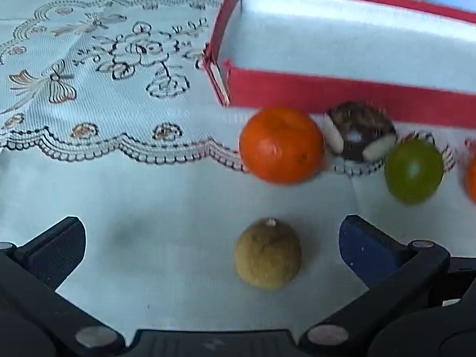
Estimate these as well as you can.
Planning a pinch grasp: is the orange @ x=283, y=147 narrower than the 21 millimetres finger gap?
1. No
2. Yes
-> 1.
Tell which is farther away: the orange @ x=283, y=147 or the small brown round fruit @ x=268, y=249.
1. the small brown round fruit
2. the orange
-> 2.
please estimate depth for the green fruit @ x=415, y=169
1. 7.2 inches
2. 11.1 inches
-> 1.
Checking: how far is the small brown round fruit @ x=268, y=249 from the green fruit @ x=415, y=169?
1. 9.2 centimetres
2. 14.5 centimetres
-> 1.
